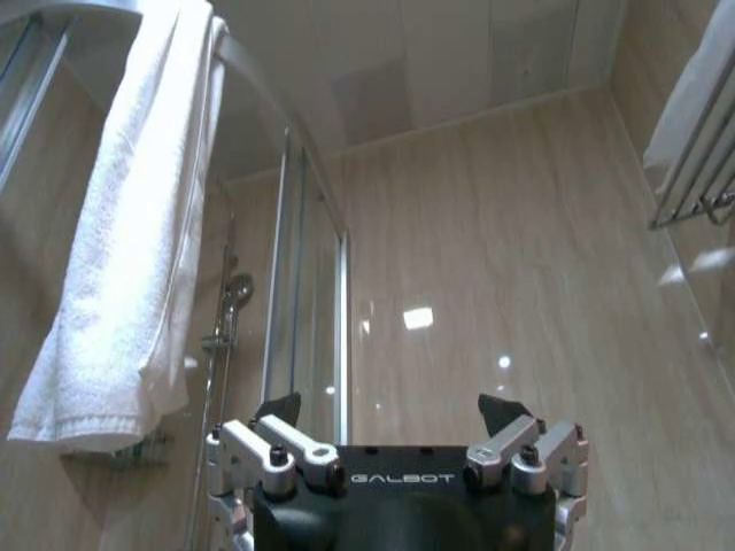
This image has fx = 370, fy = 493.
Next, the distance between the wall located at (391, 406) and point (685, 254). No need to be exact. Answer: Around 0.99 meters
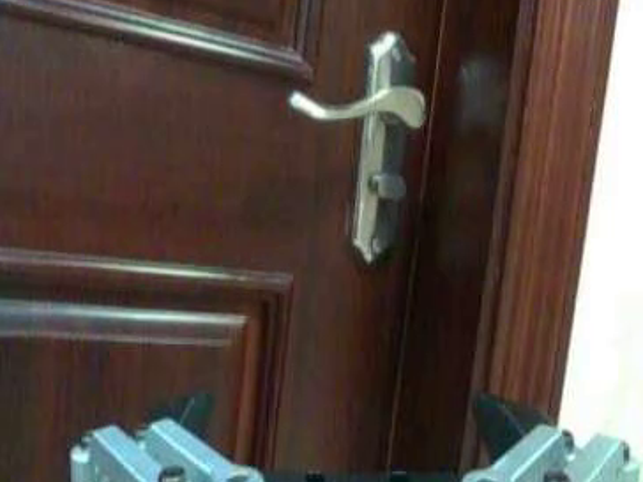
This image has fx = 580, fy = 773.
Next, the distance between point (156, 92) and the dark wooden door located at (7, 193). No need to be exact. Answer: Around 0.12 meters
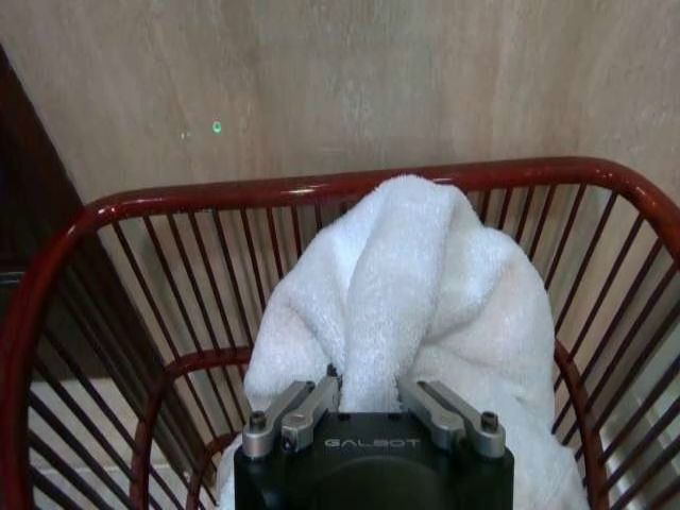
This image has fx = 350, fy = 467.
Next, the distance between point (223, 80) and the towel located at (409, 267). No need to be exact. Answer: Around 0.14 meters
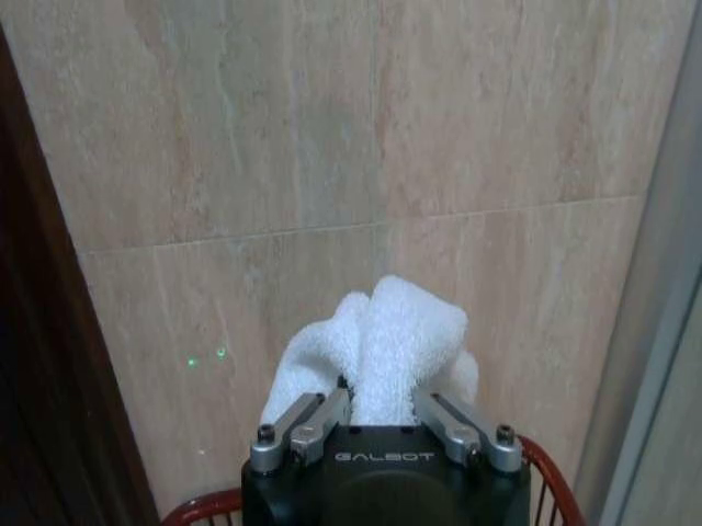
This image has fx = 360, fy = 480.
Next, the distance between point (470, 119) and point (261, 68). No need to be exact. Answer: Around 0.16 meters
